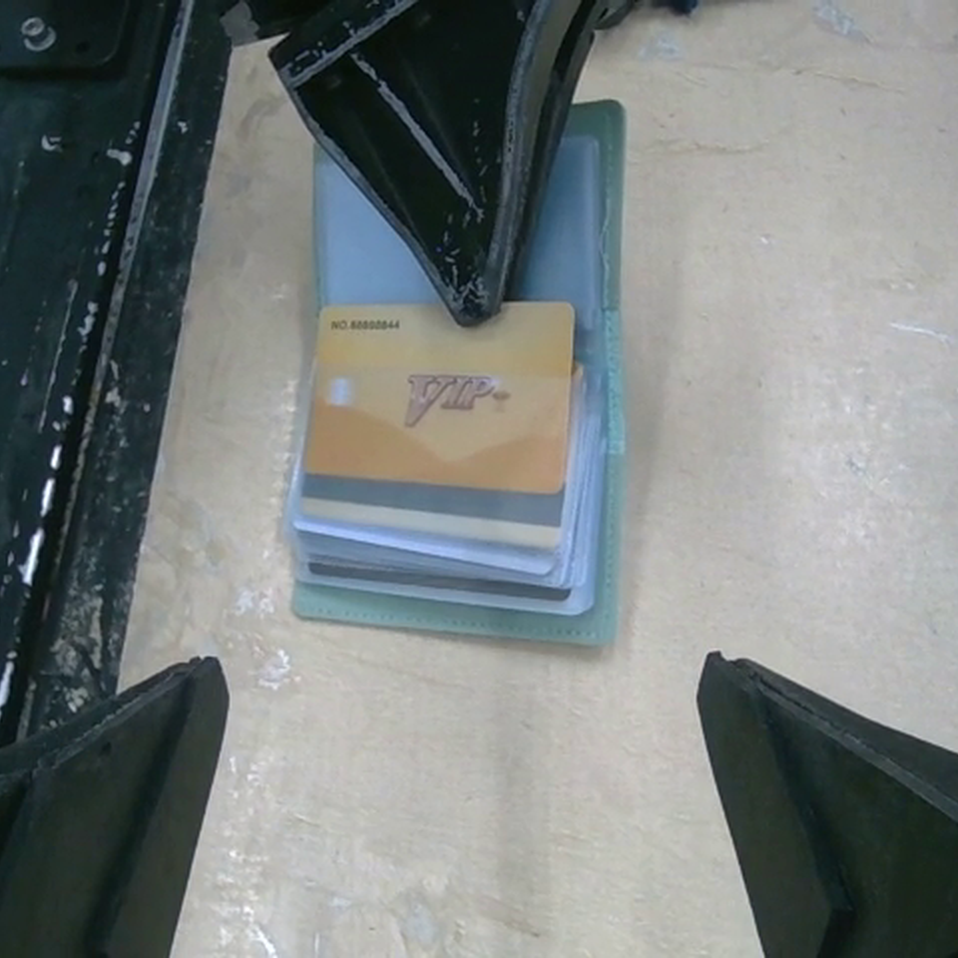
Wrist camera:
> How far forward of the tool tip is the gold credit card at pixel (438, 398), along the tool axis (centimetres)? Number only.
12.5
